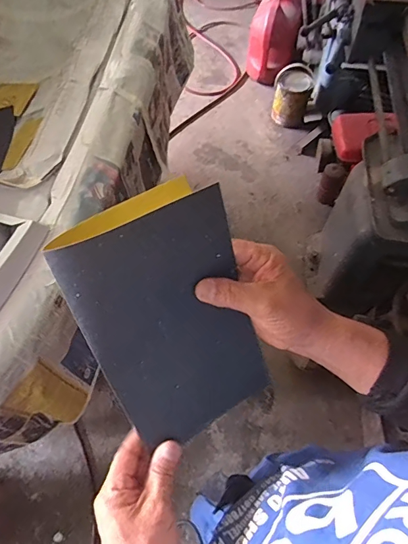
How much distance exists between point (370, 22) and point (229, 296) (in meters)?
1.278

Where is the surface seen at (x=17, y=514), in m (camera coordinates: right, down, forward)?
(-0.566, 0.734, 1.250)

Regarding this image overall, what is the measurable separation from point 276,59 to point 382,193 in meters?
1.360

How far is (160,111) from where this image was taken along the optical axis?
3.691 feet

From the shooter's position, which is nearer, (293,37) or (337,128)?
(337,128)

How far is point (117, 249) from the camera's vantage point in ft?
1.013

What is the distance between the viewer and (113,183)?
817 mm

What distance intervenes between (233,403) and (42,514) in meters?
1.165

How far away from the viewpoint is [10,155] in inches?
34.16

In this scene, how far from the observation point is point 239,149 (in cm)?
201.9

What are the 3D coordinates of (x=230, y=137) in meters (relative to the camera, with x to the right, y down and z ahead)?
(0.134, -0.675, 2.065)

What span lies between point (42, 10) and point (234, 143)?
1084mm

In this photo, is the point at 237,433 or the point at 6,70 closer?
the point at 6,70

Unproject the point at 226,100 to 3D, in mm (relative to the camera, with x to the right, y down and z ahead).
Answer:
(118, -914, 2196)

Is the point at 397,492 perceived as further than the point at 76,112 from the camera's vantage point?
No

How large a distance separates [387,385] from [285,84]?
1.957 m

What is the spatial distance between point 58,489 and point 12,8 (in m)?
1.407

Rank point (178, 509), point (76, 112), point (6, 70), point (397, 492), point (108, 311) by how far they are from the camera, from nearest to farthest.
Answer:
1. point (397, 492)
2. point (108, 311)
3. point (76, 112)
4. point (6, 70)
5. point (178, 509)

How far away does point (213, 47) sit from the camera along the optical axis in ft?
7.958

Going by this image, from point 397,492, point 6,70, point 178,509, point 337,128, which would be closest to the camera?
point 397,492

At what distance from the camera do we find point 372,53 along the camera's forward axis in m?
1.359

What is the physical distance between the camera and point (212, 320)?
368 mm

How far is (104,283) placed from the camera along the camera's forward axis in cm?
31.2
